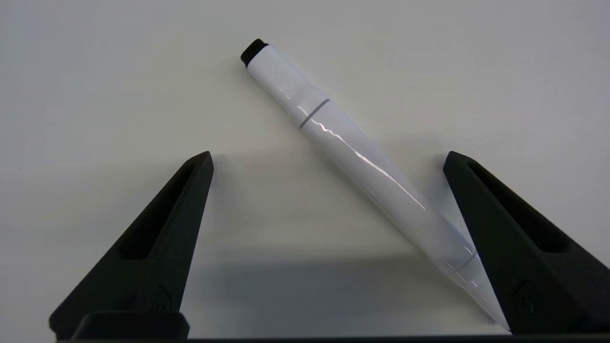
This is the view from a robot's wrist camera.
From the look of it, pixel column 325, row 138 is 0.121 m from the camera.
Going straight from pixel column 452, row 206 to pixel column 429, row 191 covers 0.012 m.
Measured in 3D, the distance from pixel column 325, row 138 to pixel column 169, row 238 is 0.067 m.
The camera's distance to pixel column 155, row 327 comes out to 0.057 m.
